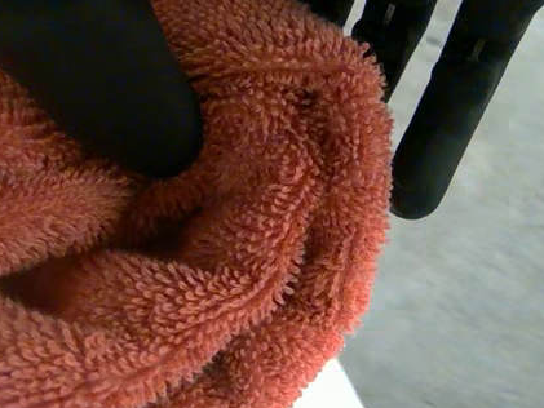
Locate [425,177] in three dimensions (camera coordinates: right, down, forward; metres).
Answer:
(0.039, -0.007, 0.132)

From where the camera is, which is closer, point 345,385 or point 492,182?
point 345,385

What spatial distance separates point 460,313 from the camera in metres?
0.602

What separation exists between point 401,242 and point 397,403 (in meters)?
0.218

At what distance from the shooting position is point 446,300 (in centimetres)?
59.3

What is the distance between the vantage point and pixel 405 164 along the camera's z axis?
13.3 cm

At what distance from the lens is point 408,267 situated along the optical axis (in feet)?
1.864

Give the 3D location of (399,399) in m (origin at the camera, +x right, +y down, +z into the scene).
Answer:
(0.157, 0.240, 0.628)

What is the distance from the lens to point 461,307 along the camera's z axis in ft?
1.969

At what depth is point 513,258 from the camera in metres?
0.592

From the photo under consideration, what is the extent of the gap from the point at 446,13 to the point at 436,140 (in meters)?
0.410

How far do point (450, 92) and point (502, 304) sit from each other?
0.552m

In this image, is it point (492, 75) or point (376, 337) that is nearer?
point (492, 75)

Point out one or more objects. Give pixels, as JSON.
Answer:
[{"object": "towel", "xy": [106, 335]}]

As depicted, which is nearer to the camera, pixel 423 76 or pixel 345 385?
pixel 345 385

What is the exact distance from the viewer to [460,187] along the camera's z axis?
21.60 inches

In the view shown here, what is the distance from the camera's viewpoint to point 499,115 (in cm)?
53.0
